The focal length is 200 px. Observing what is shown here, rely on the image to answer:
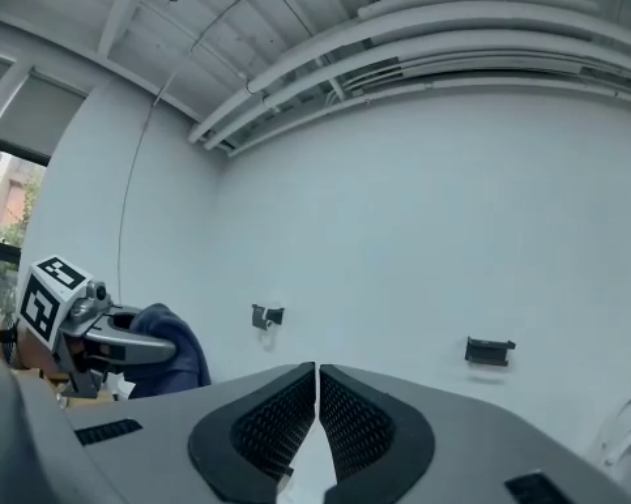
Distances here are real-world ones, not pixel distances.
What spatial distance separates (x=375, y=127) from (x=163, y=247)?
6.149ft

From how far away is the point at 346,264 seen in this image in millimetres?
1001

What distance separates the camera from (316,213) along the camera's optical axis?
1190mm

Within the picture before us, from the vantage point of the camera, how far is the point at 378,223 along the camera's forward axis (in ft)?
3.178

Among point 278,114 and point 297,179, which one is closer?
point 297,179

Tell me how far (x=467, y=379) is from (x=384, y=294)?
0.511 meters

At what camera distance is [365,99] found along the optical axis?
3.714 ft

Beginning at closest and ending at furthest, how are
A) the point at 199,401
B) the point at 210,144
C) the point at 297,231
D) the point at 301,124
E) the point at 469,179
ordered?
1. the point at 199,401
2. the point at 469,179
3. the point at 297,231
4. the point at 301,124
5. the point at 210,144

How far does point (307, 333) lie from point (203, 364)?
2.862ft

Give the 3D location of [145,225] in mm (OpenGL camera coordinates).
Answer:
(-1402, 243, -1354)

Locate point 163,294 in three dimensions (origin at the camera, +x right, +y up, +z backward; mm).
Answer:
(-1306, -344, -1442)

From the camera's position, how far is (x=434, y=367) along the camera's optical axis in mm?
663

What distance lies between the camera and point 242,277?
4.585ft

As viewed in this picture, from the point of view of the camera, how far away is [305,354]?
38.76 inches

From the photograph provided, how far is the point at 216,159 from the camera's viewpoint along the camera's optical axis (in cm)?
193.3

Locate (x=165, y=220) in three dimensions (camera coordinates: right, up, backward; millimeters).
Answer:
(-1312, 298, -1499)

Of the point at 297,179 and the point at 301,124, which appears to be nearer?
the point at 297,179

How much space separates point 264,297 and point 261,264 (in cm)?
22.7

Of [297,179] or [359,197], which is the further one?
[297,179]

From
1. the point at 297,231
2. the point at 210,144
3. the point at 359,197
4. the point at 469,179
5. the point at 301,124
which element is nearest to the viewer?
the point at 469,179

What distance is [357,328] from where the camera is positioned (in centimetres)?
88.2

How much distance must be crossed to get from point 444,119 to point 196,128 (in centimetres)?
195.4

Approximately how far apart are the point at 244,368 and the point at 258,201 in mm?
1245
